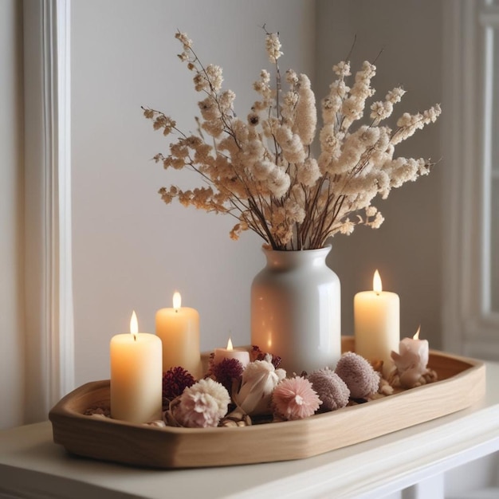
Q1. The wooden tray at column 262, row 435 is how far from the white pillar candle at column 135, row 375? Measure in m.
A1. Measured point to point, the white pillar candle at column 135, row 375 and the wooden tray at column 262, row 435 are 0.20 metres apart.

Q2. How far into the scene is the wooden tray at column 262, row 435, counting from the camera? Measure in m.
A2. From the lens, the wooden tray at column 262, row 435 is about 1.63 metres away.

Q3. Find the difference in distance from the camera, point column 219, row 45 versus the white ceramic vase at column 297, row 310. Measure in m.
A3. How much farther point column 219, row 45 is than the white ceramic vase at column 297, row 310 from the camera: 0.44 metres.

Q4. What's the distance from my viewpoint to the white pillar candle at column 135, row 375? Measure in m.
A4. The white pillar candle at column 135, row 375 appears at a camera distance of 1.72 metres.

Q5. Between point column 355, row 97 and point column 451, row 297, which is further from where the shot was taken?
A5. Of the two, point column 451, row 297 and point column 355, row 97, the farther is point column 451, row 297.

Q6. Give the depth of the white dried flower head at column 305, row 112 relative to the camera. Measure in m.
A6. The estimated depth of the white dried flower head at column 305, row 112 from the camera is 1.82 metres.

